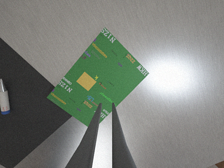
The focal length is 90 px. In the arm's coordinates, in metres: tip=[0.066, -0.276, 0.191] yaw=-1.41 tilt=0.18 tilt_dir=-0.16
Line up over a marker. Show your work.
Marker: pixel (4, 99)
Spot straight below the gripper: (107, 87)
Offset right in the image ≈ -0.244 m
Offset up in the image ≈ -0.016 m
Image right, in the arm's axes = (cos(yaw), sin(yaw)) = (cos(-1.41), sin(-1.41)) = (0.160, -0.987)
Image up, in the arm's axes = (-sin(yaw), cos(yaw)) = (0.987, 0.160)
Move = offset right × image right + offset up × image up = -0.244 × (0.160, -0.987) + (-0.016) × (0.987, 0.160) = (-0.055, 0.238) m
Target = tip + move = (0.066, -0.276) + (-0.055, 0.238) = (0.011, -0.038) m
Distance to move = √((-0.055)² + 0.238²) = 0.244 m
Lined up before the move (within 0.02 m)? 0.244 ≥ 0.02, so no
